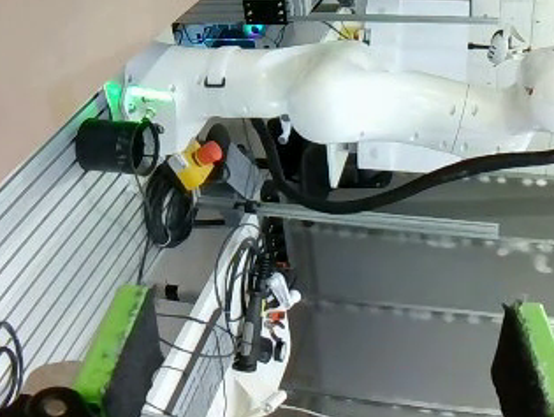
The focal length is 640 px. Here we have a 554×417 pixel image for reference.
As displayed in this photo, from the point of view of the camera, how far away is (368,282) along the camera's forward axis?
3460 millimetres

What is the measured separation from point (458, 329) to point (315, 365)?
2.486ft

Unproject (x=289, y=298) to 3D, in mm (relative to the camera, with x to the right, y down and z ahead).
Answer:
(29, 211, 1489)

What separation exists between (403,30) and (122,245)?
1.33 m

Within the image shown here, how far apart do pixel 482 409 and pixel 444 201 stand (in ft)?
4.50

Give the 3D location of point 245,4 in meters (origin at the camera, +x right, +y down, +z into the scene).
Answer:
(-0.114, -0.725, 2.193)

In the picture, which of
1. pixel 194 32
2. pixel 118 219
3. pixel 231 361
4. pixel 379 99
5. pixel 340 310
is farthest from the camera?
pixel 340 310

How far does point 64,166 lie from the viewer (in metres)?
0.89

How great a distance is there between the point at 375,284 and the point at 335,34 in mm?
1743

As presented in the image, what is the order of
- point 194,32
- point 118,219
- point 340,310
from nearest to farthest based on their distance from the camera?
1. point 118,219
2. point 194,32
3. point 340,310

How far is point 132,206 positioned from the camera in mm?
1076

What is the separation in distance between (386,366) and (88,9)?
8.989 feet

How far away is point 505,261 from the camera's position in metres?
3.44

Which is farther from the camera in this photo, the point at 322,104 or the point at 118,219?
the point at 118,219

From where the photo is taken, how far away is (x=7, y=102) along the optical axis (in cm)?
56.4

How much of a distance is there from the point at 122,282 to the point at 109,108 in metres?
0.30

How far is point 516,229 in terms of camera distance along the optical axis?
3.59 m

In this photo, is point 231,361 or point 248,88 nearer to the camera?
point 248,88

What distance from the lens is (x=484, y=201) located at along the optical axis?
3762 mm

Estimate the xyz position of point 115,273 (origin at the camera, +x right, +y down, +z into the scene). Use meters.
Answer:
(-0.270, 0.112, 1.045)

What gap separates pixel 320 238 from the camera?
12.127ft

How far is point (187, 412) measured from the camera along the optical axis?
1085mm

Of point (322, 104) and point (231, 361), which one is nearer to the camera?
point (322, 104)
